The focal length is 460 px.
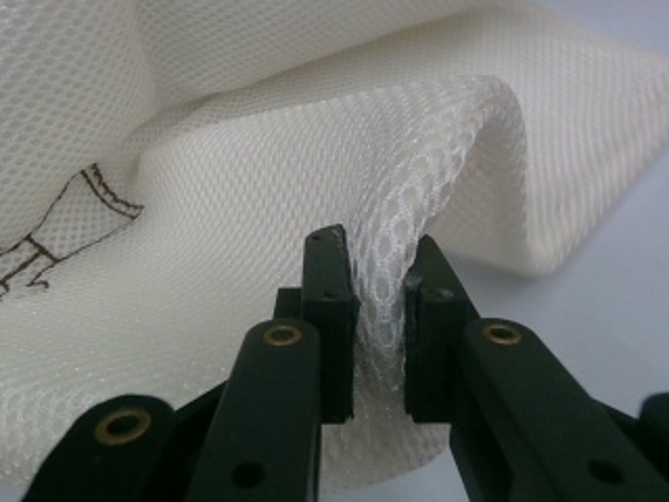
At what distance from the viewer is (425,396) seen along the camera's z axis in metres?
0.080

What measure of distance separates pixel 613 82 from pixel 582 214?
0.086m

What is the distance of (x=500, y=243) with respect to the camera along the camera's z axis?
174mm

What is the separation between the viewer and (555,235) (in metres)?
0.187

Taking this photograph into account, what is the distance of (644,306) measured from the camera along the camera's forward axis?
0.172 m

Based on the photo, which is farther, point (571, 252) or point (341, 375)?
point (571, 252)

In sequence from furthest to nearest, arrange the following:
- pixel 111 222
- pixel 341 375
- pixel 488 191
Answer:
pixel 111 222 → pixel 488 191 → pixel 341 375

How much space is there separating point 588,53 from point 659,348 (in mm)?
160

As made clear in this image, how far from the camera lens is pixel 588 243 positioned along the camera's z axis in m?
0.188

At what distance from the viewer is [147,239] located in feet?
0.615

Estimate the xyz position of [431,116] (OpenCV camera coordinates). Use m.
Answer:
(0.022, -0.030, 0.101)

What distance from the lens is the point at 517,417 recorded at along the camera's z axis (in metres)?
0.055

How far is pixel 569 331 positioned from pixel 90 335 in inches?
6.75

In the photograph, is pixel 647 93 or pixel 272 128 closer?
pixel 272 128

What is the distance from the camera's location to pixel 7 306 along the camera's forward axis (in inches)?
6.57

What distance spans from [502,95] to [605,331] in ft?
0.349

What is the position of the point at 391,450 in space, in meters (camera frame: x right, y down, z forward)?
(0.012, 0.040, 0.091)
